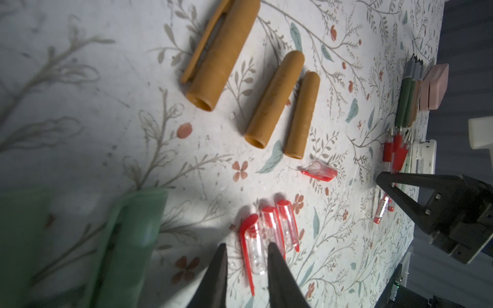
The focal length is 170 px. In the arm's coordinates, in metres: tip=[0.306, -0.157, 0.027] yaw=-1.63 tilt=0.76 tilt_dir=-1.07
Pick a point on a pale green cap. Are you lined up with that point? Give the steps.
Pale green cap: at (133, 239)
Where the gripper would land if lowered straight down: (234, 242)
Gap right in the image ≈ -0.052 m
Gap up in the image ≈ 0.024 m
Image right, in the arm's axes = (cos(yaw), sin(yaw)) = (cos(-1.63), sin(-1.63)) = (-0.059, -0.998)
Image up, in the arm's axes = (-sin(yaw), cos(yaw)) = (0.998, -0.059)
Move = gap right · image right + gap up · image up = -0.052 · (-0.059, -0.998) + 0.024 · (0.998, -0.059) = (0.027, 0.050) m
New position = tip + move = (0.306, -0.157) + (0.027, 0.050) = (0.333, -0.107) m
Distance to move = √(0.027² + 0.050²) = 0.057 m
Lined up (within 0.02 m)? 0.057 ≥ 0.02, so no
